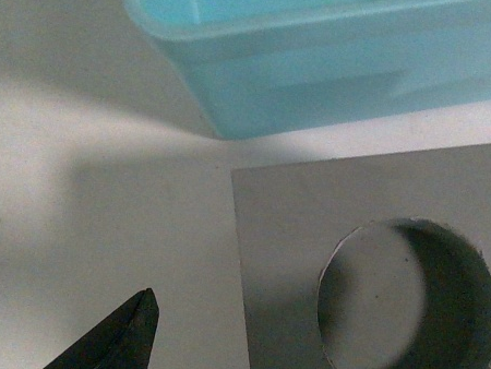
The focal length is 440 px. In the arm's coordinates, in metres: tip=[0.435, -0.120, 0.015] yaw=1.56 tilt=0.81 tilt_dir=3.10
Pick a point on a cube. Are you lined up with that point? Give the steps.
Cube: at (298, 252)
Spot straight below the gripper: (315, 299)
Error right in the picture ≈ -0.005 m
Error up in the picture ≈ 0.012 m
Picture right, in the arm's axes = (cos(yaw), sin(yaw)) = (cos(1.56), sin(1.56)) = (0.011, 1.000)
Picture up, in the arm's axes = (-sin(yaw), cos(yaw)) = (-1.000, 0.011)
Move = error right × picture right + error up × picture up = -0.005 × (0.011, 1.000) + 0.012 × (-1.000, 0.011) = (-0.012, -0.005) m
New position = tip + move = (0.435, -0.120) + (-0.012, -0.005) = (0.423, -0.125) m
Length of the move = √((-0.012)² + (-0.005)²) = 0.013 m
Lined up (within 0.02 m)? 0.013 < 0.02, so yes
